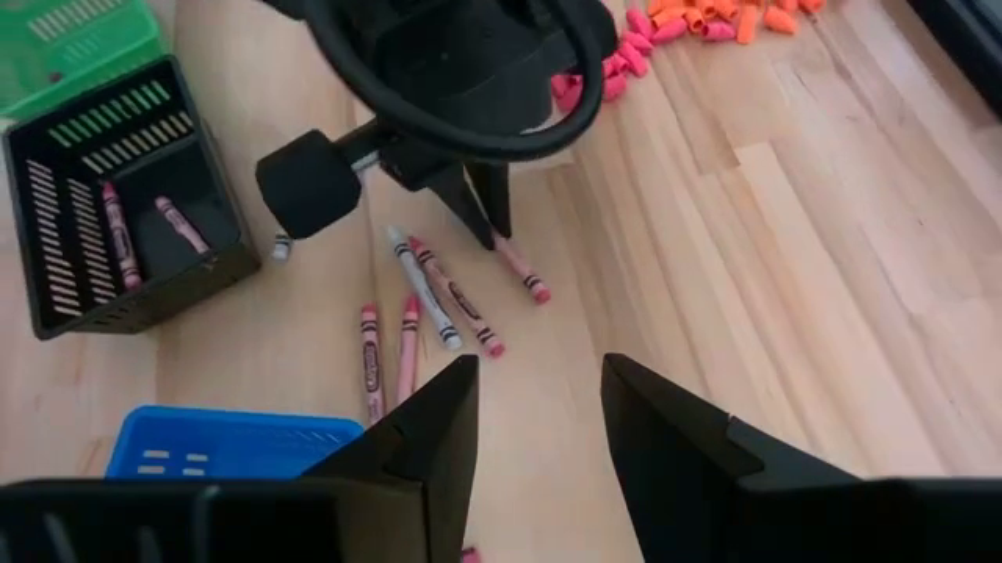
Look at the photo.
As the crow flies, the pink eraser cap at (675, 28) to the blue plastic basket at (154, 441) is thirty-nine centimetres.
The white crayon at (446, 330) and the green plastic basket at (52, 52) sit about forty-one centimetres from each other.
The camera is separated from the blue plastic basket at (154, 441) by twenty-three centimetres.
